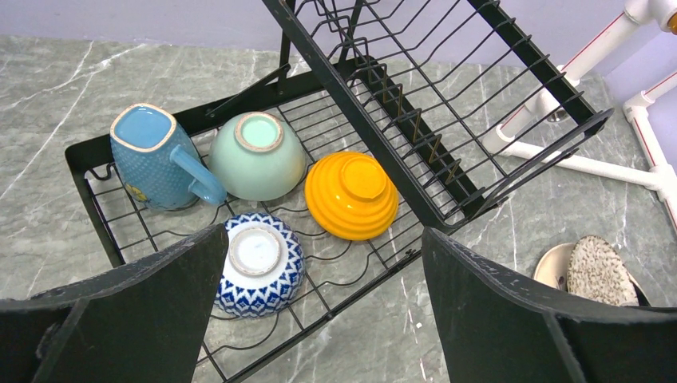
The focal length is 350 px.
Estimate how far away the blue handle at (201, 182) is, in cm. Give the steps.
Real size ≈ 7.4 cm
Endpoints: (170, 153), (222, 202)
Size in the image = √((222 − 170)² + (202 − 153)²) = 71 px
Distance from the camera = focal length × real size ÷ size in the image = 350 × 7.4 ÷ 71 = 36.5 cm
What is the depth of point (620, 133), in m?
0.694
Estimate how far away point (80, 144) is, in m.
0.347
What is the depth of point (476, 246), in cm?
49.8
